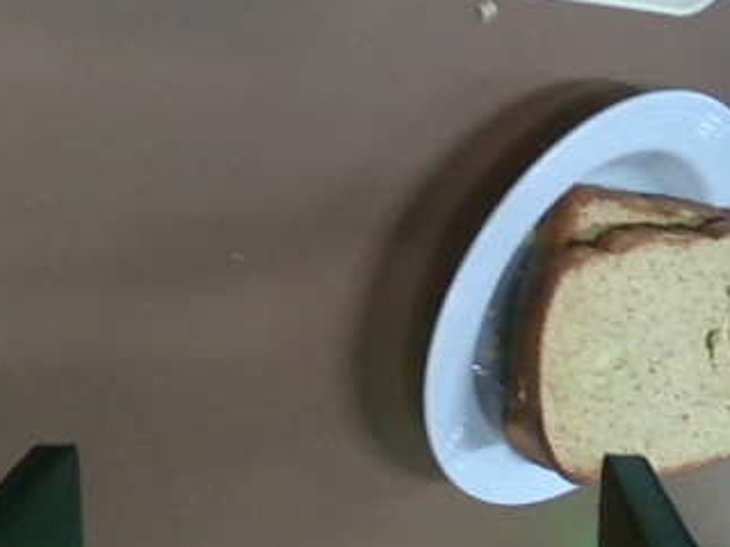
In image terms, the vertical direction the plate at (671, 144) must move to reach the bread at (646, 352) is down.
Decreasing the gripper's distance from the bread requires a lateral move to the right.
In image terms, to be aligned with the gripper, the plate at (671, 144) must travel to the left.
